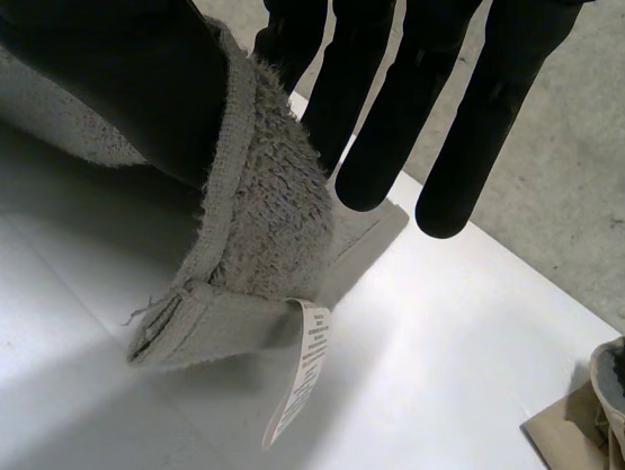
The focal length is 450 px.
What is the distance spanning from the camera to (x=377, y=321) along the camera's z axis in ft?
0.88

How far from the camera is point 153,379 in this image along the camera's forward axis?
15.4 centimetres

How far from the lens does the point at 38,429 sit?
12.3cm

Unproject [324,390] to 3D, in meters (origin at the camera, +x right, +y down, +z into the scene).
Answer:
(0.005, 0.069, 0.198)

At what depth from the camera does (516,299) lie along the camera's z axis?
1.460 ft

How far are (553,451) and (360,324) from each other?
12.0cm

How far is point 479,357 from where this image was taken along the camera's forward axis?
29.9 cm

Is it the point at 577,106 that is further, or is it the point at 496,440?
the point at 577,106

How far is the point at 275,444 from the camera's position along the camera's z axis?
16.1 centimetres

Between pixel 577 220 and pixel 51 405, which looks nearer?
pixel 51 405

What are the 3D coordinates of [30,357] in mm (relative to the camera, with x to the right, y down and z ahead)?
(-88, 39, 138)

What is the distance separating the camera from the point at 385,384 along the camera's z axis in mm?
225

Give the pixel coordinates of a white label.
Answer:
[303, 374]

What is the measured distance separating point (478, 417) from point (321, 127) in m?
0.19

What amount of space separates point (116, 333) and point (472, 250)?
1.393 feet

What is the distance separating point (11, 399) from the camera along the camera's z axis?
0.412 feet

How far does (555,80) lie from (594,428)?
0.42 m
